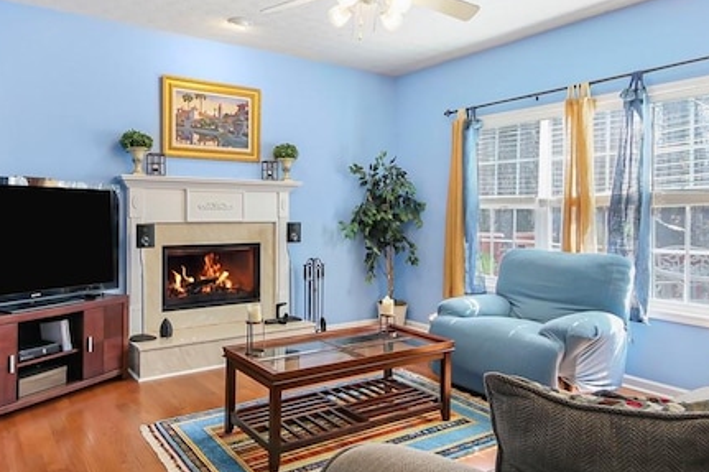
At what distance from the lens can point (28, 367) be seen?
11.5 feet

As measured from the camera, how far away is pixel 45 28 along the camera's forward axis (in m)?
3.95

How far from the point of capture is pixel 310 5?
3.94 meters

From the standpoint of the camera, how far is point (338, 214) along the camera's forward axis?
5.65 m

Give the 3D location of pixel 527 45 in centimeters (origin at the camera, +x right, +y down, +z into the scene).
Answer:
(146, -162, 468)

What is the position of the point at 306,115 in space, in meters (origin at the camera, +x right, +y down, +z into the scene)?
(-0.47, -1.18, 5.38)

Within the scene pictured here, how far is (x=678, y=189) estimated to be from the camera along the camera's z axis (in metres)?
3.78

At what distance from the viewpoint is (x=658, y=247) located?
3924 millimetres

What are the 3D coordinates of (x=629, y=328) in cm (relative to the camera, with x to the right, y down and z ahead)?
(193, 65, 395)

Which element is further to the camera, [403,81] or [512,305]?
[403,81]

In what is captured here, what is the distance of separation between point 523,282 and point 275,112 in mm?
2713

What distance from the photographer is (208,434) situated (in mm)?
3042

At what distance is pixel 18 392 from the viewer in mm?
3318

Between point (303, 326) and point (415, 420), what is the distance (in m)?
1.77

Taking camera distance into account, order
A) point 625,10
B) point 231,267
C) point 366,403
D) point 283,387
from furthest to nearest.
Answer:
point 231,267 → point 625,10 → point 366,403 → point 283,387

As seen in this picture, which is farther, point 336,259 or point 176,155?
point 336,259

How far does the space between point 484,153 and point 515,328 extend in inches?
83.5

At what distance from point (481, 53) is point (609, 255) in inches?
90.8

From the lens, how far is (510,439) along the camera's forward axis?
3.54 feet

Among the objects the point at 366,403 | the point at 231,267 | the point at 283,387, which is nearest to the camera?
the point at 283,387

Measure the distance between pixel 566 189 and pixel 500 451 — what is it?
3.52 metres

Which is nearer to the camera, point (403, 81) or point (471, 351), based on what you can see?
point (471, 351)

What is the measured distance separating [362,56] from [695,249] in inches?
127
